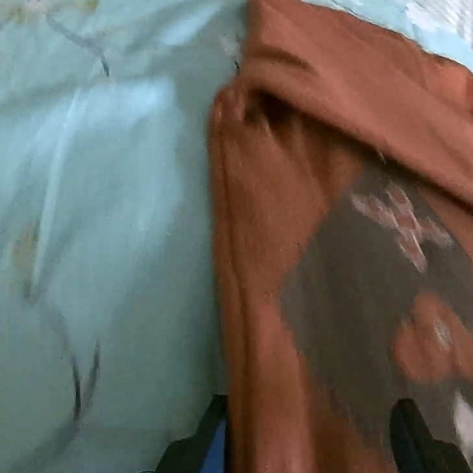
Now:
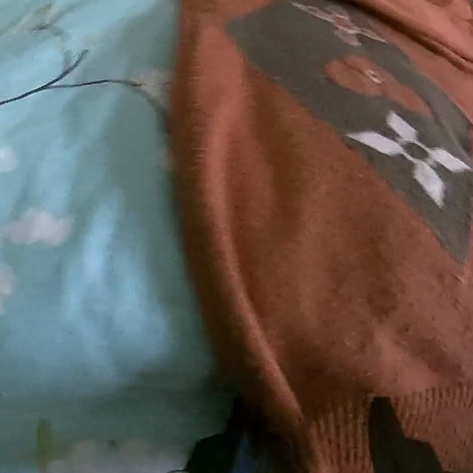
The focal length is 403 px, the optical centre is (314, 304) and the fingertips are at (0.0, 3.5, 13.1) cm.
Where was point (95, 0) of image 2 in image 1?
[99, 217]
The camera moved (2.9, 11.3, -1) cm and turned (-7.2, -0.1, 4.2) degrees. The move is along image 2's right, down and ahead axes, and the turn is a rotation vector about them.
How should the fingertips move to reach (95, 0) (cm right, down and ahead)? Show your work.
In image 1: (99, 217)
Lens distortion: too large to triangulate
Estimated depth ~ 14.1 cm
Right of the camera ~ -11.4 cm
Down from the camera ~ -15.8 cm
Offset = (right, down, depth) - fingertips = (-11.4, -15.8, 14.1) - (0.0, 3.5, 13.1) = (-11.4, -19.3, 1.0) cm
Between the fingers? no
